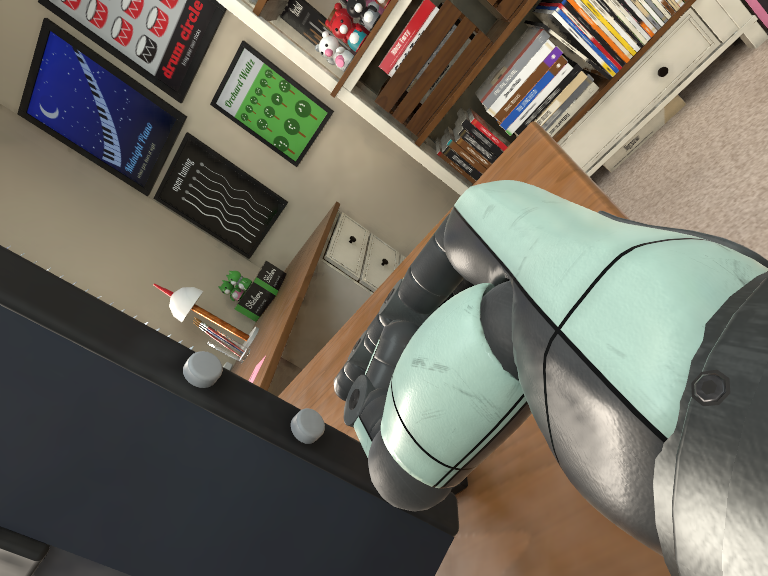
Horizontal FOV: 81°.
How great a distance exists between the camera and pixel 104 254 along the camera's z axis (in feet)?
6.31

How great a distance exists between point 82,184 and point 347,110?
1.29 m

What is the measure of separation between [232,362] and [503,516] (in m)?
1.85

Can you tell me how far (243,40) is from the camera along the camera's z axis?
1.91 m

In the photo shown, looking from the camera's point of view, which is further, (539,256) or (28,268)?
(28,268)

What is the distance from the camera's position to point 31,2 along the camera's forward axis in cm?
189.7

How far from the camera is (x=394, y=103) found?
169.5 centimetres

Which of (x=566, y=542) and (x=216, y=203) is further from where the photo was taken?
(x=216, y=203)

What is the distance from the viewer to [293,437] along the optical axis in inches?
7.49

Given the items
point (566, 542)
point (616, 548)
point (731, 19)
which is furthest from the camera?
point (731, 19)

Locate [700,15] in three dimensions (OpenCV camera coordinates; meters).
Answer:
(1.033, -0.889, 1.474)

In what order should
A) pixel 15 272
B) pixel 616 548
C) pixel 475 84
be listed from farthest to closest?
pixel 475 84
pixel 616 548
pixel 15 272

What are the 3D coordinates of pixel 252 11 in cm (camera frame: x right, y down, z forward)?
(-45.4, -95.5, 156.0)

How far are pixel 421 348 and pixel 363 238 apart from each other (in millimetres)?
2091

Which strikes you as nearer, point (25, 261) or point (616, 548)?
point (25, 261)

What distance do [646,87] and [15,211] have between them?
2.43 m

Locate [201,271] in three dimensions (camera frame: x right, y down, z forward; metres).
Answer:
(-0.897, -0.081, 2.221)

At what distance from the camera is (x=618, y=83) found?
1.60 metres

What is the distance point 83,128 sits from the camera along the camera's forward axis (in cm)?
215.5

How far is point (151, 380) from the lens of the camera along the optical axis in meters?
0.17

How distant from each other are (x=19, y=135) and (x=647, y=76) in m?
2.64

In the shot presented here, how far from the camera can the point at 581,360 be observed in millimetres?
64

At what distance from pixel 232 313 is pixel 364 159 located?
3.183 ft
